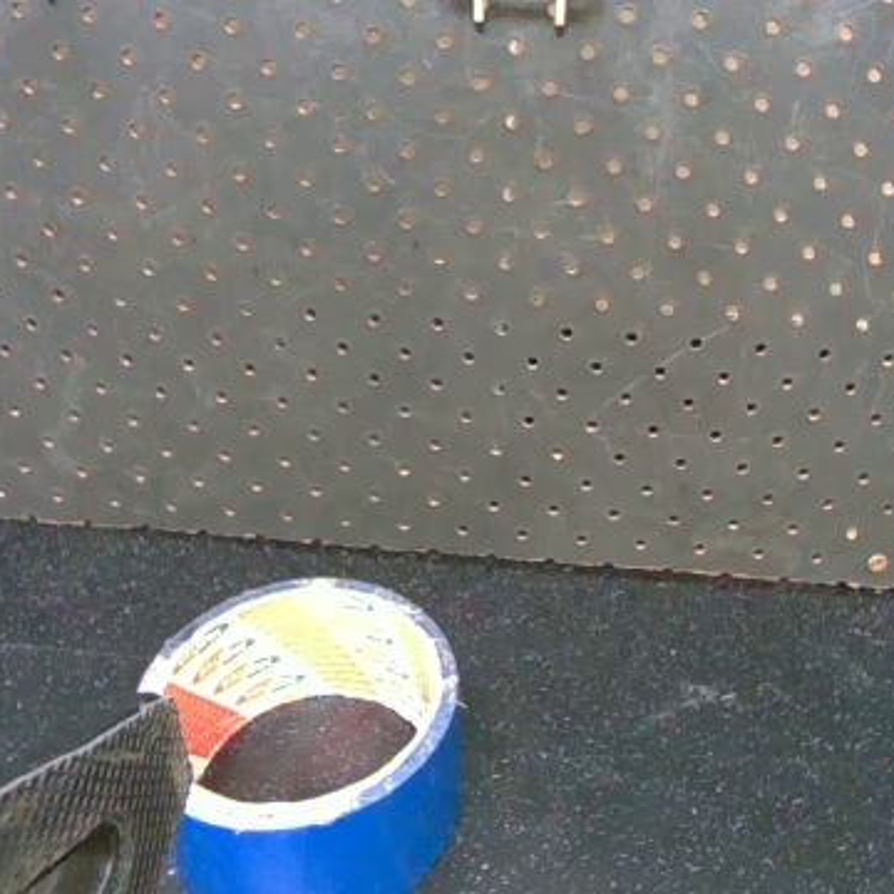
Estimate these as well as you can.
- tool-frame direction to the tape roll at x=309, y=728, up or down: down
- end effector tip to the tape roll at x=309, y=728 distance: 209 mm
